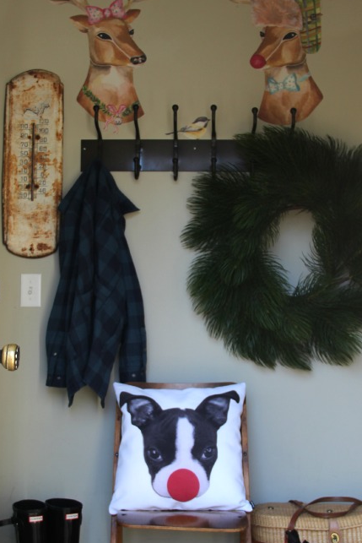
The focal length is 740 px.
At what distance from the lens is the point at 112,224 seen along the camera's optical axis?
2.86 meters

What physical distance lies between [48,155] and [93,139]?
0.62ft

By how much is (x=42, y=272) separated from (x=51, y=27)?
3.21 feet

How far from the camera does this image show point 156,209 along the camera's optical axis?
2.98 m

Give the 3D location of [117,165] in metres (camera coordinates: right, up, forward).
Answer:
(-0.25, 0.42, 2.98)

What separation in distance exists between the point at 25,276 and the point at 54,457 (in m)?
0.72

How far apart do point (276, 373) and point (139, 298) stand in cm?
61

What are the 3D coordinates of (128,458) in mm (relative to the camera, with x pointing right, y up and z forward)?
(-184, -657, 2593)

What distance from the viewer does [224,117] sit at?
300cm

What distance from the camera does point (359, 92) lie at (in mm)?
3011

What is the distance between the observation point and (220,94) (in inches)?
118

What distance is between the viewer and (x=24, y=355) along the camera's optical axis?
293 cm

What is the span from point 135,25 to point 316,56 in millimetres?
731

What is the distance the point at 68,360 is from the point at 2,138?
0.93m

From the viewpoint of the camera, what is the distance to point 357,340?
2872mm

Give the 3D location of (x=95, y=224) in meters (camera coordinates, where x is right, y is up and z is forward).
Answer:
(-0.33, 0.18, 2.86)

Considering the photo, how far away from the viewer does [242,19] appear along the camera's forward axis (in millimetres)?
3022

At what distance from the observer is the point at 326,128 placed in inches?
118
